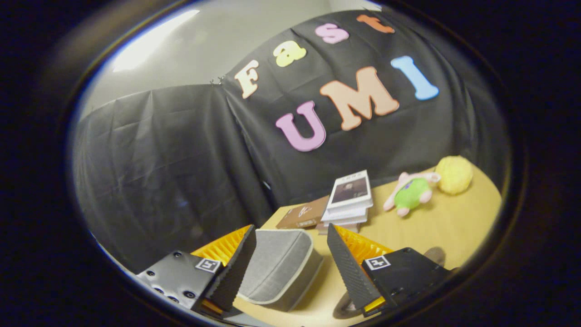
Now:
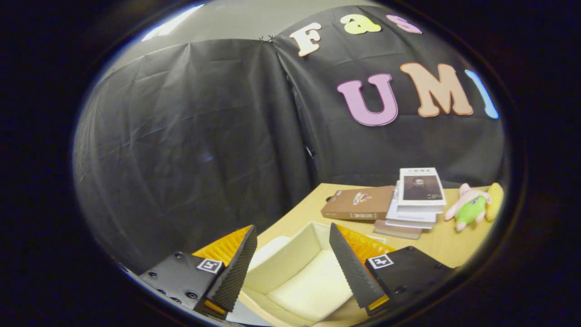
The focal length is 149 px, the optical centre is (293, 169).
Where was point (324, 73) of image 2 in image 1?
[264, 111]
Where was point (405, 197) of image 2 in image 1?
[333, 201]
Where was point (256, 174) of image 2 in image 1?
[222, 207]
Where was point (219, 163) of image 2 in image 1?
[191, 202]
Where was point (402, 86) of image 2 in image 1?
[325, 108]
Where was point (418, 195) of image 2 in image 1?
[345, 196]
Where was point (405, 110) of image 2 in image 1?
[330, 129]
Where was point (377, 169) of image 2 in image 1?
[323, 185]
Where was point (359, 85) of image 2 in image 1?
[291, 117]
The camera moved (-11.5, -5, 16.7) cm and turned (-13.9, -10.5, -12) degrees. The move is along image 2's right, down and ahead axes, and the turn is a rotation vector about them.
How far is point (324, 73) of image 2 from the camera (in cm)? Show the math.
In image 1: (264, 111)
Lens distortion: too large to triangulate
Depth ≈ 74.3 cm
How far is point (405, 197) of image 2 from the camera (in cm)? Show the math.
In image 1: (333, 201)
Lens distortion: too large to triangulate
Depth ≈ 36.7 cm
